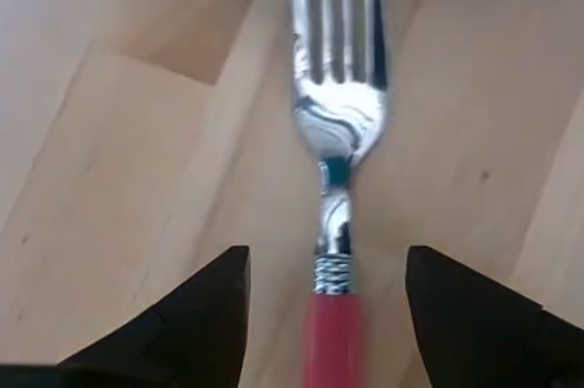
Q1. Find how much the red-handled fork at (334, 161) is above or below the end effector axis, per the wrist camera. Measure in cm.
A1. up: 1.5

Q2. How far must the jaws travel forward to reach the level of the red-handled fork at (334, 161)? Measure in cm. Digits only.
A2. 2.9

